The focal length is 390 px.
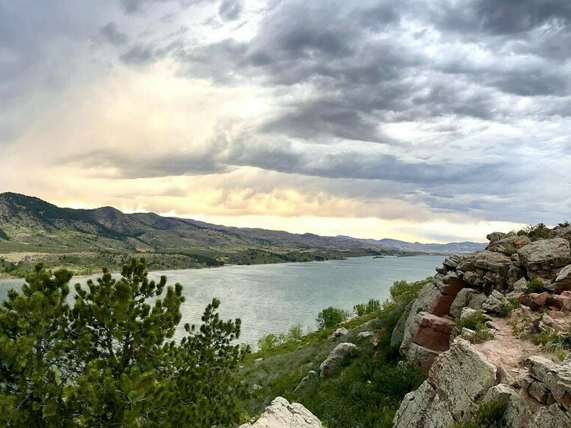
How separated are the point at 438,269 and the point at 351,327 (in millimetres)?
34534

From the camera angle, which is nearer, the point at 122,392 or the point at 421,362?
the point at 122,392

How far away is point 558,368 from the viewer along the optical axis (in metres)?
12.6

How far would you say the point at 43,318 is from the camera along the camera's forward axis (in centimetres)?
1376

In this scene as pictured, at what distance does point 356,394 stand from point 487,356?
13289mm

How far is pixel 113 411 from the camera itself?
1428 centimetres

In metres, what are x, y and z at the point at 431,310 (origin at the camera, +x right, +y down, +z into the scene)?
(10.77, 7.22, 29.87)

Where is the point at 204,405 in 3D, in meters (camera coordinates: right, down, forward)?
(-3.80, 8.87, 17.82)

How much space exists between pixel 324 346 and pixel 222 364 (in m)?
31.3

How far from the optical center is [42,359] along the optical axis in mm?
14268

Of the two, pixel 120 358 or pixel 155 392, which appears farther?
pixel 120 358

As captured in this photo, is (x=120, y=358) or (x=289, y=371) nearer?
(x=120, y=358)

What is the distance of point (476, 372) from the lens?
1545 centimetres

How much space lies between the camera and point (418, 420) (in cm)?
1719

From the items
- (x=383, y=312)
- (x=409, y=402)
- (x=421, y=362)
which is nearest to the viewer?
(x=409, y=402)

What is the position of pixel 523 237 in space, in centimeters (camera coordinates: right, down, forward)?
(1915, 188, 3298)

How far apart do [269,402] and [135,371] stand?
75.7ft

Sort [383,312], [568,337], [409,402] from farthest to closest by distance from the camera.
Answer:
1. [383,312]
2. [409,402]
3. [568,337]

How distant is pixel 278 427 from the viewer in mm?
16046

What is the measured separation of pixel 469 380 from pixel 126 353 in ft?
45.2

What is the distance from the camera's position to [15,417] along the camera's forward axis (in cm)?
1227

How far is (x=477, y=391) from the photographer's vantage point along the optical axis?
1486 centimetres

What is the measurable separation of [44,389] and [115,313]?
3.49 m
